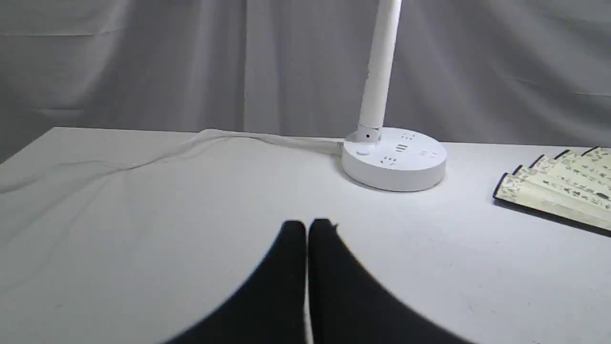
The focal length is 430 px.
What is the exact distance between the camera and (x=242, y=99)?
57.12 inches

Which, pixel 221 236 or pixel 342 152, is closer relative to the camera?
pixel 221 236

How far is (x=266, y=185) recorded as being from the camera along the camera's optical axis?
56.1 cm

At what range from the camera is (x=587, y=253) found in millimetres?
451

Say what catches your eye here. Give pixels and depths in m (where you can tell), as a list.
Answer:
- lamp (394, 158): 0.574 m
- cable (190, 146)
- fan (559, 187): 0.571 m

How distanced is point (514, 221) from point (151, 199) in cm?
43.1

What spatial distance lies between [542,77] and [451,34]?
0.334 m

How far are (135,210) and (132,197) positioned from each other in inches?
1.26

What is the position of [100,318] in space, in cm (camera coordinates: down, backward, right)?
(14.2, -35.9, -16.6)

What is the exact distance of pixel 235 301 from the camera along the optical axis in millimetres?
75

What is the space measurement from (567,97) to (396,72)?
0.566 metres

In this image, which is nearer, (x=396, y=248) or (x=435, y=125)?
(x=396, y=248)

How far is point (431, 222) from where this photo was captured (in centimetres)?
49.5

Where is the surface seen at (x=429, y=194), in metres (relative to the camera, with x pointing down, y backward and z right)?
(0.061, -0.553, 0.166)

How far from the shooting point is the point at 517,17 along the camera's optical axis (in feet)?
4.434

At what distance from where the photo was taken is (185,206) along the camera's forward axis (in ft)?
1.681

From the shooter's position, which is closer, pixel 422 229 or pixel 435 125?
pixel 422 229

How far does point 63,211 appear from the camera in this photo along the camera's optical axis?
498mm
